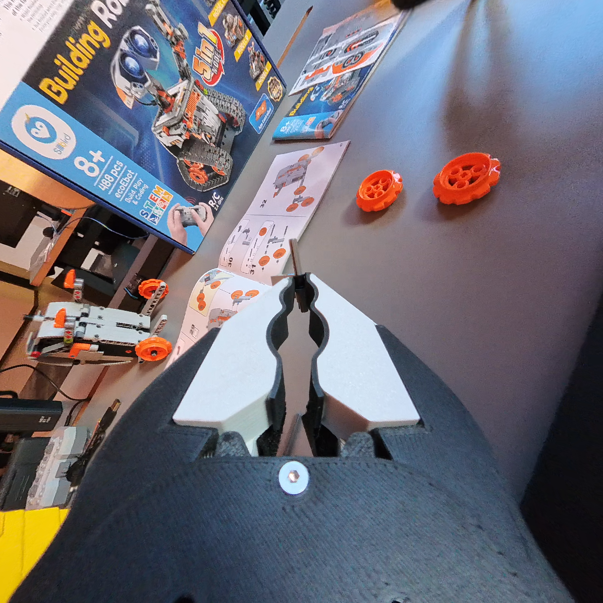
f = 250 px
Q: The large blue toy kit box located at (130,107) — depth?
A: 29.6 centimeters
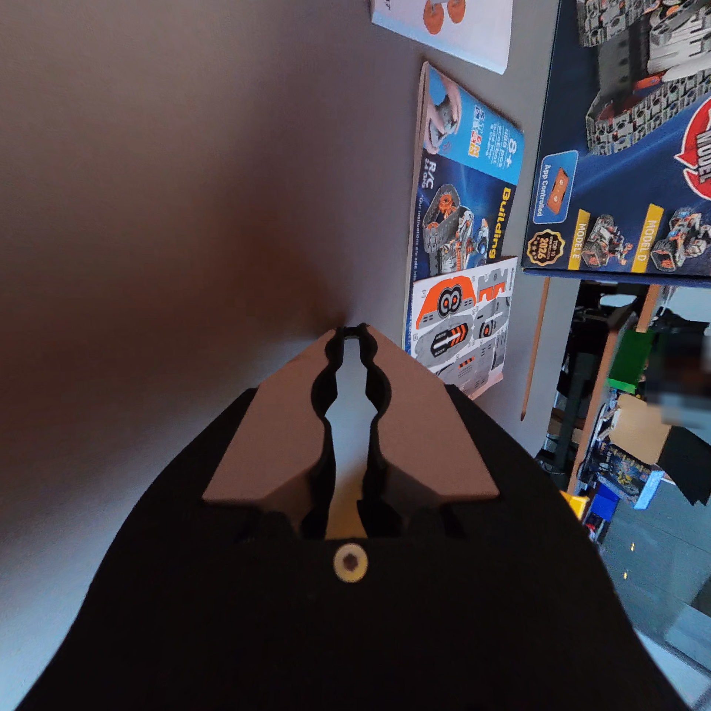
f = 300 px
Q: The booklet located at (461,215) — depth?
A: 20.0 centimeters
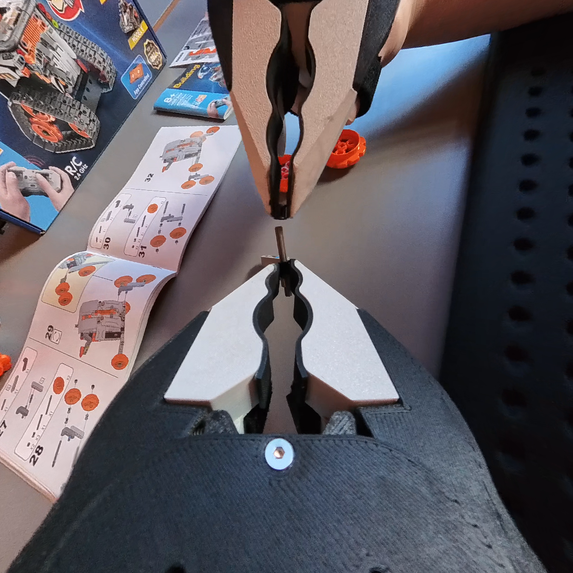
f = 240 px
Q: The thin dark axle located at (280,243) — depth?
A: 14.4 centimeters
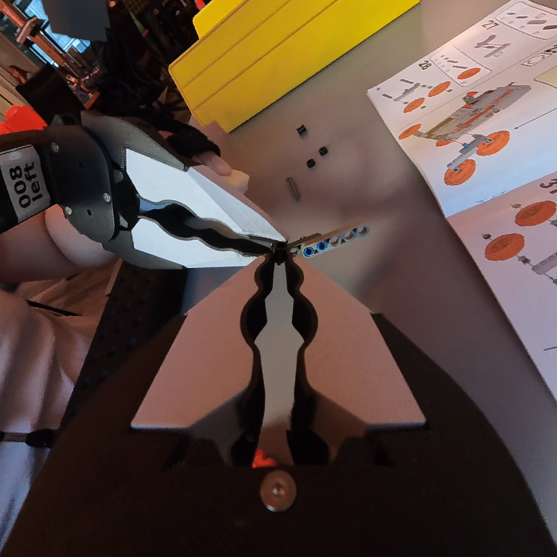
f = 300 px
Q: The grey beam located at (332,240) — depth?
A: 17.0 centimeters
